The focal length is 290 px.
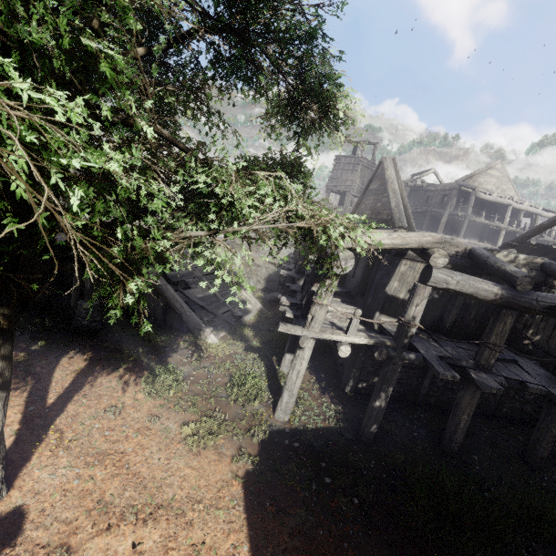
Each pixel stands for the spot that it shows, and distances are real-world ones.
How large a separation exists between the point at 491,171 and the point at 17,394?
38710 millimetres

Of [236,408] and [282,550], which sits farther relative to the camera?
[236,408]

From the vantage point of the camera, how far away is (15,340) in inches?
394

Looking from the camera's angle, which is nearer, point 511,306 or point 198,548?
point 198,548

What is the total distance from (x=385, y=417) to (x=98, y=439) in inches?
310

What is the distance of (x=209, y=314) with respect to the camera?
13.4m

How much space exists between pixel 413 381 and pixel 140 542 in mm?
8783

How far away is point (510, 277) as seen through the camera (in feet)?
24.6

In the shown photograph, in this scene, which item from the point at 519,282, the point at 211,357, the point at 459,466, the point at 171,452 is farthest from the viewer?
the point at 211,357

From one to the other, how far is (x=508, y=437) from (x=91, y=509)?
1110 centimetres

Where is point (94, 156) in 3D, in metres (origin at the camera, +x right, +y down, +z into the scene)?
(-1.02, -0.67, 1.59)

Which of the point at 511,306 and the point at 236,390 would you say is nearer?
the point at 511,306

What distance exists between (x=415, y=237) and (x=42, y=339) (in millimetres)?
12379

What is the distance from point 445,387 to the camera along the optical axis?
10.2 m

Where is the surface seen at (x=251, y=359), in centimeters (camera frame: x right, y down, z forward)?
(-105, 314, 1123)

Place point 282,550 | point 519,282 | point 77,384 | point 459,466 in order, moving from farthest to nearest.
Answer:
point 77,384 → point 459,466 → point 519,282 → point 282,550

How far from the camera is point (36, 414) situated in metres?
7.18

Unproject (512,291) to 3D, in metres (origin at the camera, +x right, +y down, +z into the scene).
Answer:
(5.87, 0.33, 7.38)

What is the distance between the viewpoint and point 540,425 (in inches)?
320

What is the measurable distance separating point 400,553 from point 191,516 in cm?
395

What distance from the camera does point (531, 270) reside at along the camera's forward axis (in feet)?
30.7

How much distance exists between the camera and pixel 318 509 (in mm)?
6056

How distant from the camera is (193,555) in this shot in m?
4.93
